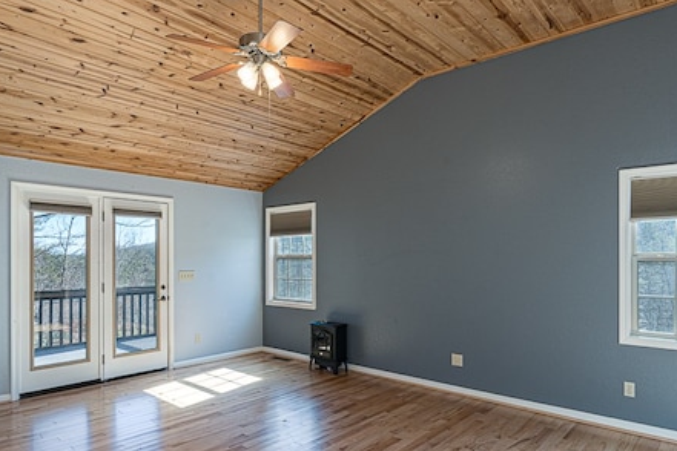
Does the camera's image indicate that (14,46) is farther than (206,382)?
No

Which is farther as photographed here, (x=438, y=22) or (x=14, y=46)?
(x=438, y=22)

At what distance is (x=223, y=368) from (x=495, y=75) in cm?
464

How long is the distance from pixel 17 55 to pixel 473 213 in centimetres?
411

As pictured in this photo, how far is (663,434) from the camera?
348cm

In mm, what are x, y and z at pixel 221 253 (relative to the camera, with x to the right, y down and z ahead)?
(-1639, 416, 6405)

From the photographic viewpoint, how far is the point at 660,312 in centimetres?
370

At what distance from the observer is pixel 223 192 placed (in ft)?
21.3

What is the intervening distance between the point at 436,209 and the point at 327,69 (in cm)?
248

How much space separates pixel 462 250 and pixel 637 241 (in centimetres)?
155

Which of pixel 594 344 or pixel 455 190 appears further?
pixel 455 190

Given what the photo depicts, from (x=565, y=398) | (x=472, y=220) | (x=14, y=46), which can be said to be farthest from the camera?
(x=472, y=220)

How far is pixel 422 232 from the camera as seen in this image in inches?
202

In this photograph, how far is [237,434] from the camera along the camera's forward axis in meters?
3.63

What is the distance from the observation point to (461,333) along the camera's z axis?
473cm

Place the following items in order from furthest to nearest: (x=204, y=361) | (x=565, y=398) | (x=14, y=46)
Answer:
1. (x=204, y=361)
2. (x=565, y=398)
3. (x=14, y=46)

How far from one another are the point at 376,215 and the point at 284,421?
265 cm

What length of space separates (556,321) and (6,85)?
16.5 feet

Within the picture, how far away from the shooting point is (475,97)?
4817 mm

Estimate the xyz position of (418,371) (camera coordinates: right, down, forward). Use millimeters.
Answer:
(904, 1670, 5047)

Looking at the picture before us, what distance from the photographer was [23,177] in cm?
470

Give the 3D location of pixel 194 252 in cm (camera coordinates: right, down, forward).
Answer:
(-193, 38, 611)

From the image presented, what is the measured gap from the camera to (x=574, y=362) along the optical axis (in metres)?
3.97
